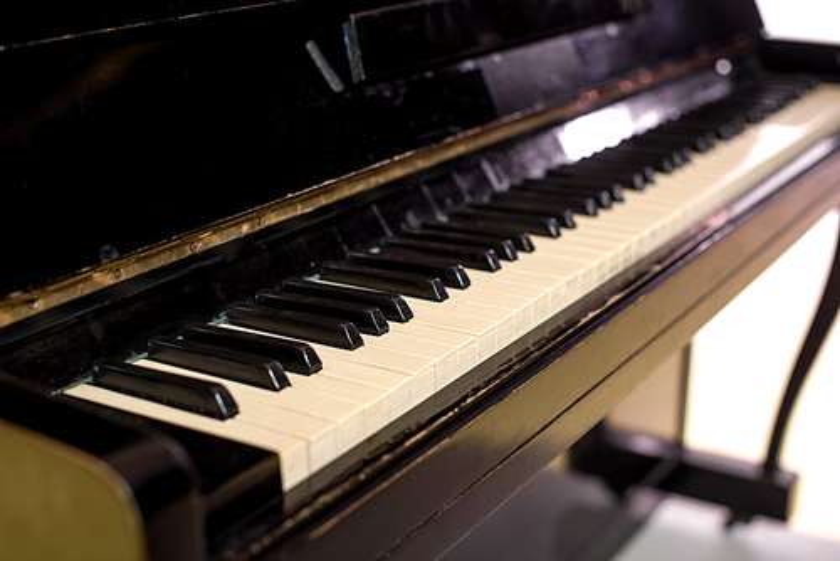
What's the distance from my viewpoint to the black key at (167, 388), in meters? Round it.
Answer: Its depth is about 0.70 m.
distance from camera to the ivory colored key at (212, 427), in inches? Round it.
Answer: Roughly 27 in.
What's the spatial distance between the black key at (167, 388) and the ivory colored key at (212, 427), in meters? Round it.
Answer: Somewhere around 0.04 m.
